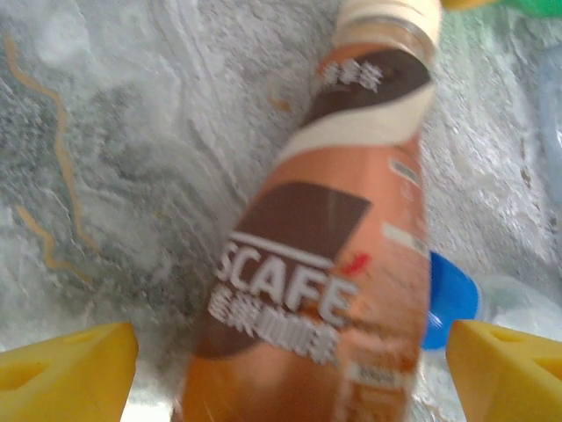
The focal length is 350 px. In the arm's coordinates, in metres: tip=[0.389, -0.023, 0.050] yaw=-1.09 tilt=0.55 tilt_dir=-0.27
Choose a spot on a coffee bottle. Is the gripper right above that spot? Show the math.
Coffee bottle: pixel (325, 264)
Where the gripper would land: (290, 341)
Offset right in the picture ~ 0.000 m
Offset up in the picture ~ 0.025 m
Picture right, in the arm's axes = (cos(yaw), sin(yaw)) = (cos(-1.09), sin(-1.09)) = (0.462, -0.887)
Picture up, in the arm's axes = (-sin(yaw), cos(yaw)) = (0.887, 0.462)
Move = offset right * picture right + offset up * picture up = 0.000 * (0.462, -0.887) + 0.025 * (0.887, 0.462) = (0.022, 0.012) m
Goal = tip + move = (0.389, -0.023) + (0.022, 0.012) = (0.411, -0.011) m
Length of the move = sqrt(0.022**2 + 0.012**2) = 0.025 m
Lined up (within 0.02 m)? 0.025 >= 0.02, so no
